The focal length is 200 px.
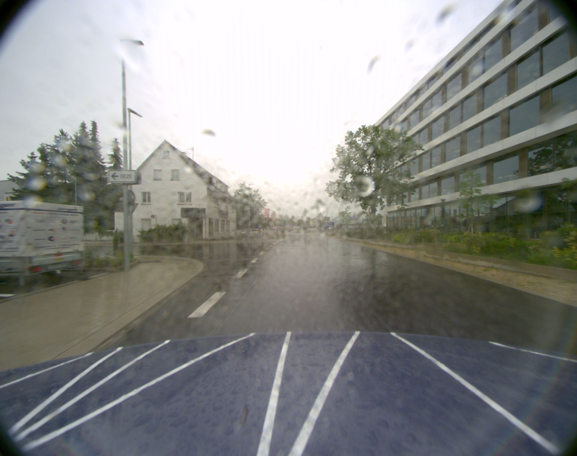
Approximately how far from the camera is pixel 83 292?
5.25 meters

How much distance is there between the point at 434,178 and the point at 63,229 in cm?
4103

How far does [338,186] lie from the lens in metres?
25.6

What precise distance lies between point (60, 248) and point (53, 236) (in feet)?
1.18

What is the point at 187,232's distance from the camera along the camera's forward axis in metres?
24.0

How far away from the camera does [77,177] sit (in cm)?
2497

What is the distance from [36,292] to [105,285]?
126 cm

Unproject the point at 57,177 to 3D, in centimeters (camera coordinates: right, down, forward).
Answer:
(-3130, -715, 2729)

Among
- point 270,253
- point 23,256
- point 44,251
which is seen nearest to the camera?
point 23,256

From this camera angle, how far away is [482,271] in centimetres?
736

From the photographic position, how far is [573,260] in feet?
18.1

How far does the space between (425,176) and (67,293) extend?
40.3 m

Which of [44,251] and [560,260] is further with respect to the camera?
[560,260]

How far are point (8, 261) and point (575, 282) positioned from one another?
14.1 metres

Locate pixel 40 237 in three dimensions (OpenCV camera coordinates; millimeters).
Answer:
(-6593, 180, 5365)

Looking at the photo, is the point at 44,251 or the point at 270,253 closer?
the point at 44,251

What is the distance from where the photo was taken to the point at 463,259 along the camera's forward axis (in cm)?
815

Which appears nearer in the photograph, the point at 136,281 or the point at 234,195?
the point at 136,281

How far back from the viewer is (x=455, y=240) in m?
16.9

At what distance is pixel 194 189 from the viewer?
23943 millimetres

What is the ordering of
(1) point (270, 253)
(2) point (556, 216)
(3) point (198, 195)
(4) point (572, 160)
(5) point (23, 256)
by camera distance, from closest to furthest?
1. (5) point (23, 256)
2. (1) point (270, 253)
3. (3) point (198, 195)
4. (4) point (572, 160)
5. (2) point (556, 216)

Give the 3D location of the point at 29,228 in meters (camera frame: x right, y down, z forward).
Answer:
(-6.57, -0.05, 5.12)

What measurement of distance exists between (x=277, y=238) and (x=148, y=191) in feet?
60.3
